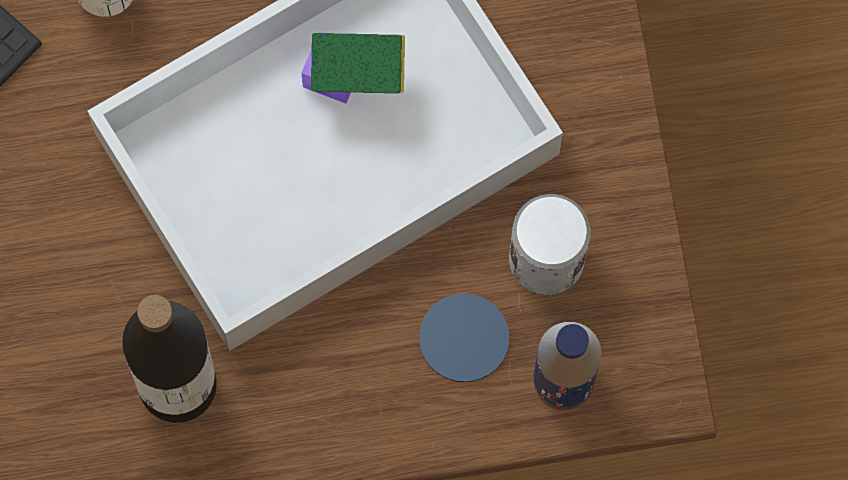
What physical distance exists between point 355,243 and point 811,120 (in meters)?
1.10

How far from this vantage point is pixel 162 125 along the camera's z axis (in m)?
3.18

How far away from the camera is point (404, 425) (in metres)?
3.10

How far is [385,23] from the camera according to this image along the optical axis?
3.21 metres

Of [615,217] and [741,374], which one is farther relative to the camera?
[741,374]

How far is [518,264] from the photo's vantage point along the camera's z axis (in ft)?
10.10

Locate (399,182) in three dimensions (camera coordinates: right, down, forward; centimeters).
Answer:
(-2.4, -5.7, 316.3)

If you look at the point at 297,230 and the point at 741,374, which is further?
the point at 741,374

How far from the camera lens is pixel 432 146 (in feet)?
10.41

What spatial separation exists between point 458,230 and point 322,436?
0.24m

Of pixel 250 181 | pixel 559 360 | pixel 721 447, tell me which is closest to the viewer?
pixel 559 360

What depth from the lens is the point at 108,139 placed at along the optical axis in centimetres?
309.7

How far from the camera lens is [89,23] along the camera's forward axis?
10.520 feet

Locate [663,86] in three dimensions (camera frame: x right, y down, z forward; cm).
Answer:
(30.0, -19.3, 402.4)

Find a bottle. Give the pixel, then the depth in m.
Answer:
(566,365), 2.971 m

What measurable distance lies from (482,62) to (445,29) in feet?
0.17

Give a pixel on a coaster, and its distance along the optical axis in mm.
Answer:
[464,337], 3122 mm

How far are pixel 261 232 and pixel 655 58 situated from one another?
1.02 m

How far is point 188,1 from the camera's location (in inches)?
126.50
